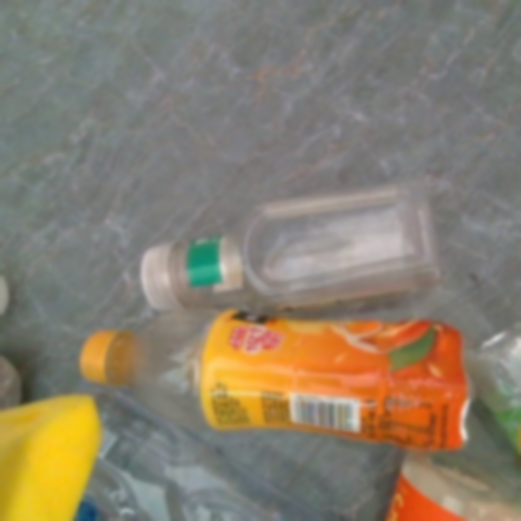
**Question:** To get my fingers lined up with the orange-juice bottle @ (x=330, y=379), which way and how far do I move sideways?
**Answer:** Right 1.0 centimeters.

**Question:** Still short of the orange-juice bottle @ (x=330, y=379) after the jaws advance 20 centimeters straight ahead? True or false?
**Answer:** False.

